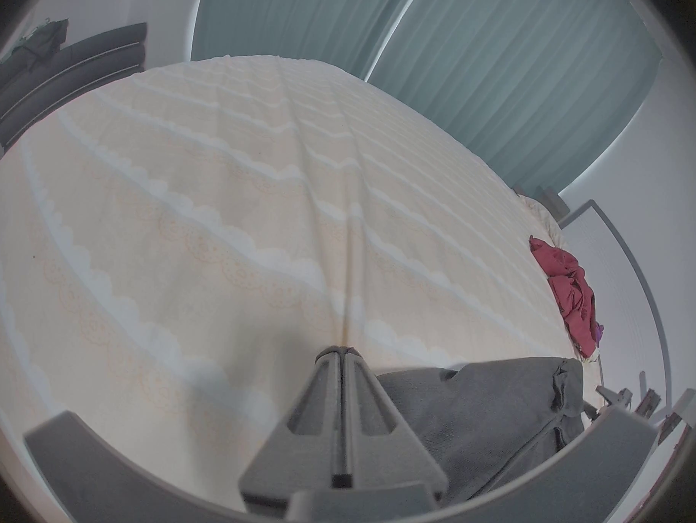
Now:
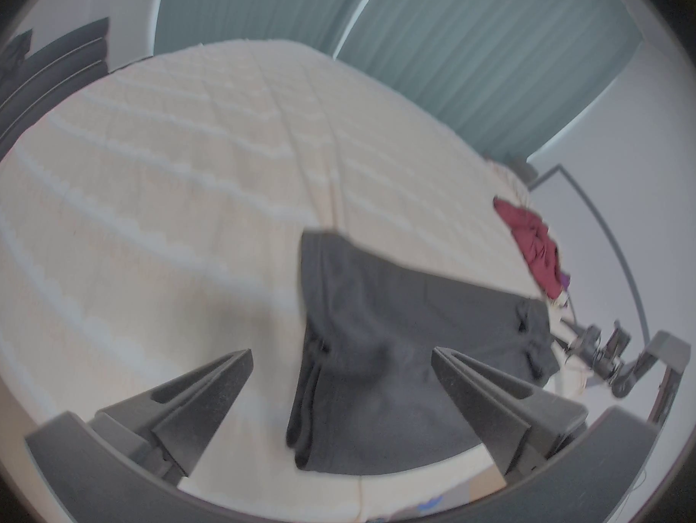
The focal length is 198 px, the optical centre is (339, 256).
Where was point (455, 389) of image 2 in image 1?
on the gripper
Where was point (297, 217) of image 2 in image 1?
[294, 272]
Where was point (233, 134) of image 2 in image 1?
[233, 148]
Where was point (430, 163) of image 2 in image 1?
[467, 198]
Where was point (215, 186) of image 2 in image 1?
[189, 217]
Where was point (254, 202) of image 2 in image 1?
[236, 245]
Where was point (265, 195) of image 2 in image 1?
[253, 235]
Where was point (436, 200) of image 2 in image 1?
[476, 245]
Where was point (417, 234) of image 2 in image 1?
[456, 294]
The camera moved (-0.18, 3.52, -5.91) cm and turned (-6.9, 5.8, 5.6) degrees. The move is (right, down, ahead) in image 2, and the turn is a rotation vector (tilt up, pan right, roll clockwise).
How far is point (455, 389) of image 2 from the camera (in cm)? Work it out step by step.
In image 1: it moves with the camera, so can't triangulate
Depth by eye ≈ 6.6 cm
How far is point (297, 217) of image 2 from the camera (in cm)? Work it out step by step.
In image 1: (294, 272)
Lens distortion: small
Corrected for the turn = (294, 272) rotated by (6.9, -5.8, -5.6) degrees = (273, 254)
Parallax in y = 254 - 217 = 37 px
Pixels from centre = 254 - 256 = -2 px
Depth = (focal length × move down - pixels from centre × move ahead) / parallax = (198 × 3.52 - (-2) × (-5.91)) / 37 = (696.96 - 11.82) / 37 = 685.14 / 37 = 18.5 cm
